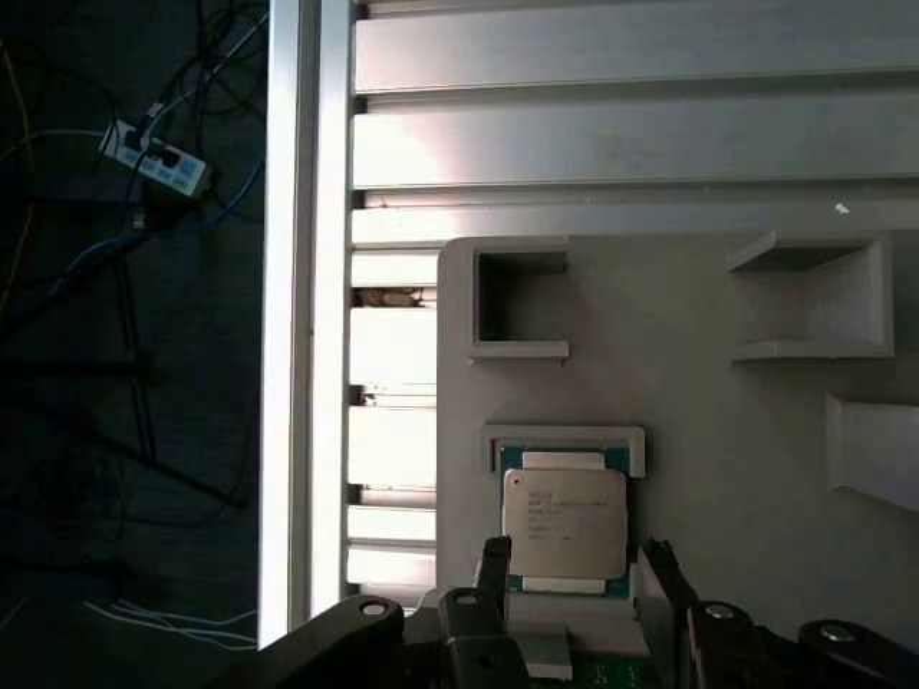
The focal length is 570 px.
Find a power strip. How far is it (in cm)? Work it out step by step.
Position in the image: (187, 175)
Edges: (105, 134), (207, 184)
Apparent size = √((207 - 105)² + (184 - 134)²) = 114 px
Physical size ≈ 23.1 cm
Depth = focal length × physical size / apparent size = 570 × 23.1 / 114 = 115.5 cm
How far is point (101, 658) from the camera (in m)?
1.13
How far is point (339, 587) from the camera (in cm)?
23.0
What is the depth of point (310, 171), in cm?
23.5
